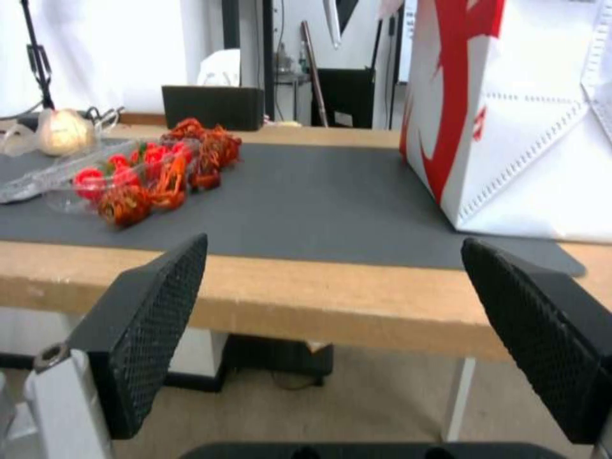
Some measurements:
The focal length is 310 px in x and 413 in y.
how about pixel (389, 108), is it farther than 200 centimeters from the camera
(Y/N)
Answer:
Y
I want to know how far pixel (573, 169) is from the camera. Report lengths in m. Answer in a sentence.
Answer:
From the viewpoint of this photo, pixel (573, 169) is 0.271 meters away.
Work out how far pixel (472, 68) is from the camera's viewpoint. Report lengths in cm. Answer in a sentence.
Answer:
The estimated depth of pixel (472, 68) from the camera is 27.9 centimeters.
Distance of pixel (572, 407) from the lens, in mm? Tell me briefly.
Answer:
Pixel (572, 407) is at a depth of 73 millimeters.
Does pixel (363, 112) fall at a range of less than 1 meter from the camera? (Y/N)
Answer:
N
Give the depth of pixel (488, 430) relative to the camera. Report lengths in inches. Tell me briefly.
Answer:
Along the camera's viewing axis, pixel (488, 430) is 41.8 inches out.
